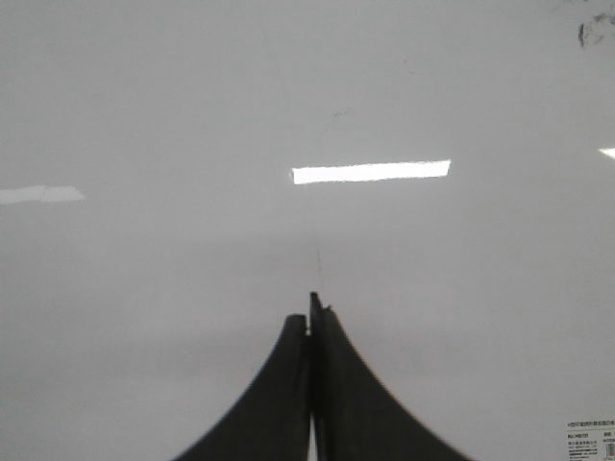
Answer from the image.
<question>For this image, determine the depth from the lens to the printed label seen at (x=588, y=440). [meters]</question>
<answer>0.280 meters</answer>
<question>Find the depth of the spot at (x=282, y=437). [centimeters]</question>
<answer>6.6 centimeters</answer>
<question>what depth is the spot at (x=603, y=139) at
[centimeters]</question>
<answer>29.5 centimeters</answer>
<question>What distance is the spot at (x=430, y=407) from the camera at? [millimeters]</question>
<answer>291 millimeters</answer>
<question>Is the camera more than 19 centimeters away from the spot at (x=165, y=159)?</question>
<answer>Yes</answer>
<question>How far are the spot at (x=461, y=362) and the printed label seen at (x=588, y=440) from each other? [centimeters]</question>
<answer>8.4 centimeters</answer>
